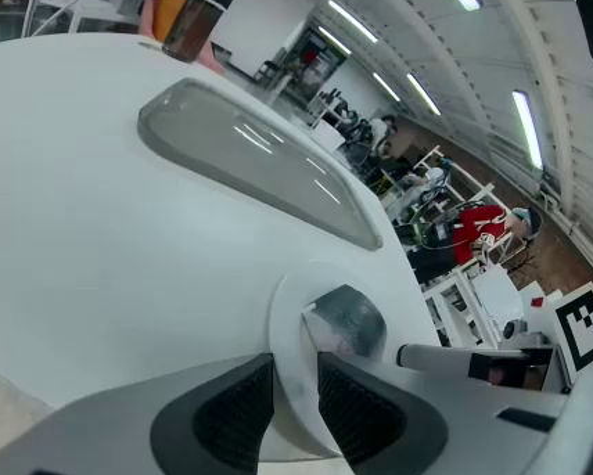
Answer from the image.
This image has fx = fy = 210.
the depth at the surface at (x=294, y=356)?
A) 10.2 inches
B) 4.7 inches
B)
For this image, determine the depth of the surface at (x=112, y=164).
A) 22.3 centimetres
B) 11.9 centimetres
B)
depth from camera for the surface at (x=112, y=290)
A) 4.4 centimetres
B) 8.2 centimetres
B)
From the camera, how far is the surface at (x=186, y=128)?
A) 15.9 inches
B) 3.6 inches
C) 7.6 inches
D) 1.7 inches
C)
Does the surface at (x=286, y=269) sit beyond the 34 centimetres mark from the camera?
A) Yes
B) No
B)
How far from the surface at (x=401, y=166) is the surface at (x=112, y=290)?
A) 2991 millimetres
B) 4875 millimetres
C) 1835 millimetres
B)
